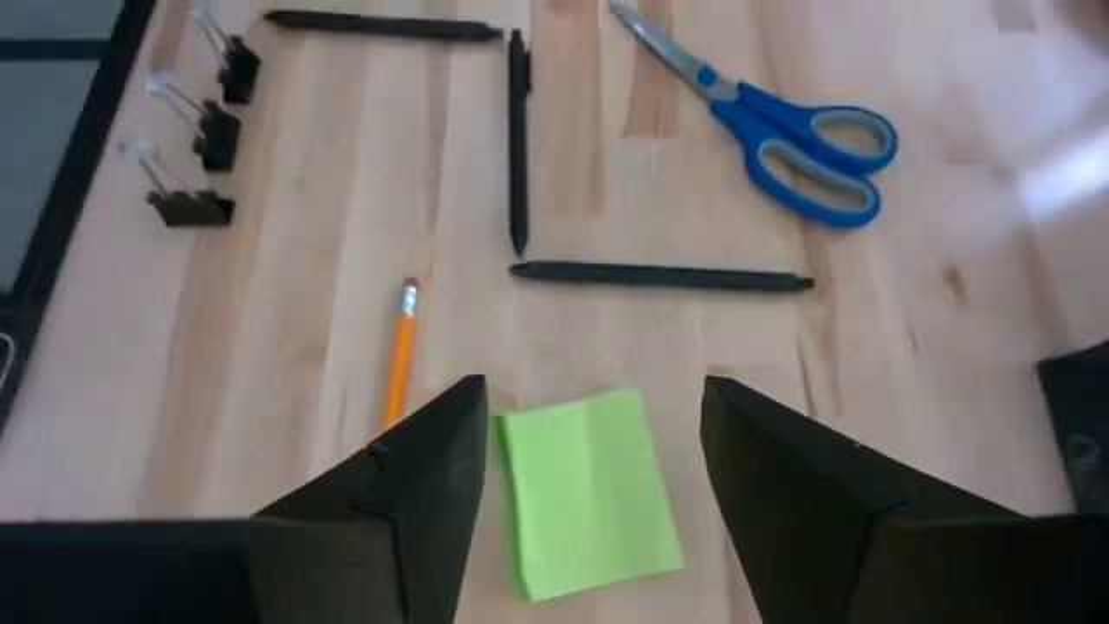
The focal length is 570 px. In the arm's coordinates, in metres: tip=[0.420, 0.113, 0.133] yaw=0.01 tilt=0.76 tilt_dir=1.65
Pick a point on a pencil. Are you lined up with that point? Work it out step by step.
Pencil: at (409, 293)
Spot straight below the gripper: (596, 480)
Error right in the picture ≈ -0.088 m
Error up in the picture ≈ 0.085 m
Picture right, in the arm's axes = (cos(yaw), sin(yaw)) = (cos(0.01), sin(0.01)) = (1.000, 0.010)
Picture up, in the arm's axes = (-sin(yaw), cos(yaw)) = (-0.010, 1.000)
Move = error right × picture right + error up × picture up = -0.088 × (1.000, 0.010) + 0.085 × (-0.010, 1.000) = (-0.089, 0.084) m
Target = tip + move = (0.420, 0.113) + (-0.089, 0.084) = (0.331, 0.197) m
Length of the move = √((-0.089)² + 0.084²) = 0.122 m
Lined up (within 0.02 m)? 0.122 ≥ 0.02, so no
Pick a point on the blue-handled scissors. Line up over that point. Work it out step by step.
Blue-handled scissors: at (775, 127)
Spot straight below the gripper: (596, 480)
Error right in the picture ≈ 0.100 m
Error up in the picture ≈ 0.181 m
Picture right, in the arm's axes = (cos(yaw), sin(yaw)) = (cos(0.01), sin(0.01)) = (1.000, 0.010)
Picture up, in the arm's axes = (-sin(yaw), cos(yaw)) = (-0.010, 1.000)
Move = error right × picture right + error up × picture up = 0.100 × (1.000, 0.010) + 0.181 × (-0.010, 1.000) = (0.098, 0.182) m
Target = tip + move = (0.420, 0.113) + (0.098, 0.182) = (0.518, 0.295) m
Length of the move = √(0.098² + 0.182²) = 0.207 m
Already lined up (within 0.02 m)? 0.207 ≥ 0.02, so no
